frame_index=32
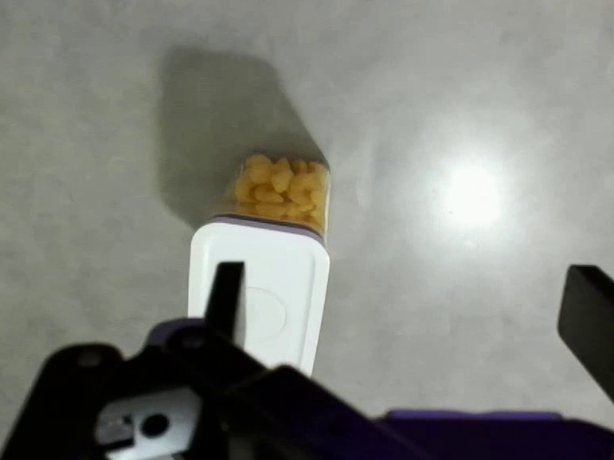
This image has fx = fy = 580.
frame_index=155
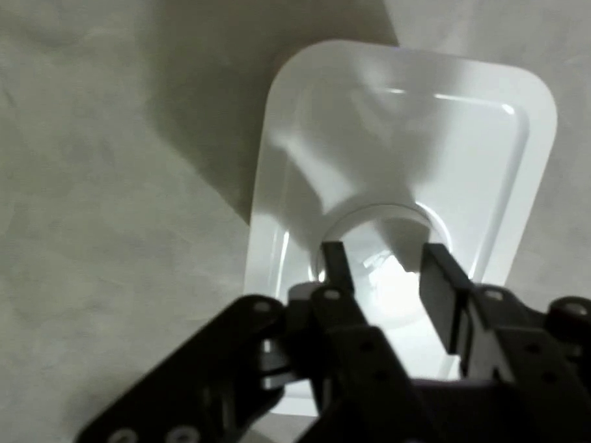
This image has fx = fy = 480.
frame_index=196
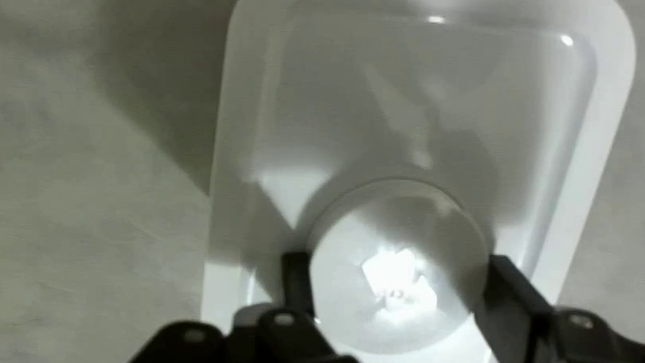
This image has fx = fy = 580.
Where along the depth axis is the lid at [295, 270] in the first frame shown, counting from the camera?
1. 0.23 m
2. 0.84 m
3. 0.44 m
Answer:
3.
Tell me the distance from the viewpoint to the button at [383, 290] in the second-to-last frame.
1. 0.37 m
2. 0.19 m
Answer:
2.
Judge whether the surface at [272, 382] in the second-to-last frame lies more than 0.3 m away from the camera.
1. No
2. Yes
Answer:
1.
